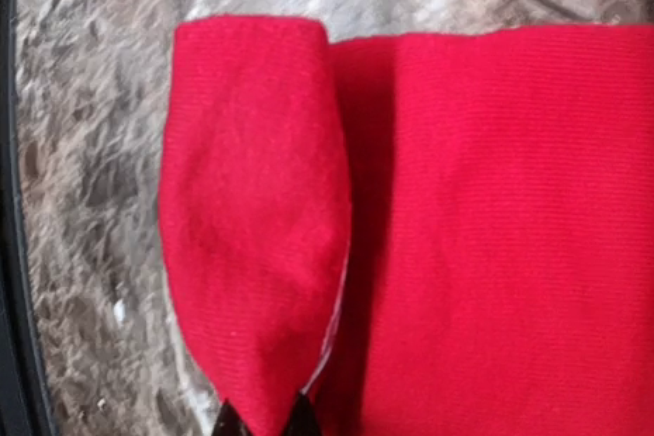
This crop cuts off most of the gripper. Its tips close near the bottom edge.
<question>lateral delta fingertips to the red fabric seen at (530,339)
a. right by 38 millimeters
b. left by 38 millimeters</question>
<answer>a</answer>
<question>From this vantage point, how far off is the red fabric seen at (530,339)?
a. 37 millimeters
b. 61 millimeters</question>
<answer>b</answer>
